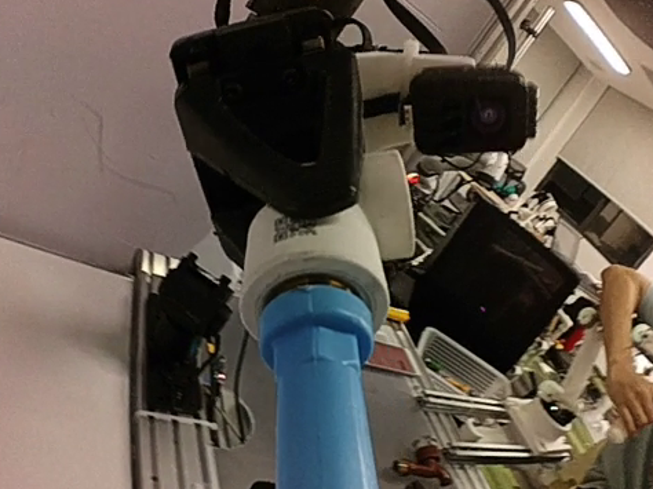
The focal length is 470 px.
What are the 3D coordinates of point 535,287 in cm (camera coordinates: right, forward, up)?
(75.2, 157.3, -15.1)

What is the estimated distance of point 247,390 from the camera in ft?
2.06

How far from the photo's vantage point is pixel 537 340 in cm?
157.2

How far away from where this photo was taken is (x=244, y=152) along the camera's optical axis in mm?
127

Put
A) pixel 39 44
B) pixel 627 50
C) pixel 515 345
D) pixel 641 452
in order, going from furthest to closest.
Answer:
pixel 627 50, pixel 515 345, pixel 641 452, pixel 39 44

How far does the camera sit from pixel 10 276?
541mm

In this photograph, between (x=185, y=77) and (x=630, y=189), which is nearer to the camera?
(x=185, y=77)

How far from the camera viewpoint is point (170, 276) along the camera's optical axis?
1.696 ft

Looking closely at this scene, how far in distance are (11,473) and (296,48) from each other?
0.46 metres

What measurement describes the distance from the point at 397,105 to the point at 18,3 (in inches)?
21.39

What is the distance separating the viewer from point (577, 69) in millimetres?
4835

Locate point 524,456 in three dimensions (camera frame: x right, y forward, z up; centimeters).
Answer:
(39.8, 82.2, -42.7)

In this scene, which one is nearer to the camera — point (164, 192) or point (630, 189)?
point (164, 192)

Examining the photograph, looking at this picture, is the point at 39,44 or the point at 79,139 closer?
the point at 39,44

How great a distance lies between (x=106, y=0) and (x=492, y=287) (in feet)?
4.86

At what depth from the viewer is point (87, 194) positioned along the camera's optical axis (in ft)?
2.04

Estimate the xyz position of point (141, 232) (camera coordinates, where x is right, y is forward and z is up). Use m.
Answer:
(-0.285, 0.685, 0.020)

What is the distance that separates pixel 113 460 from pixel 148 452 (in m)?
0.04

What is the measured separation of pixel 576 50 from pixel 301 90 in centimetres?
558.7

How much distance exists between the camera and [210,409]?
55.9cm

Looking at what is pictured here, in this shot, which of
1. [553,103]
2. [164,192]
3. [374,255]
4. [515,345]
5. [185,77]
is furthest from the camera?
[553,103]

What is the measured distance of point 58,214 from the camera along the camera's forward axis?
620 mm

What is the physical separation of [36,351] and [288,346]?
52.4 cm
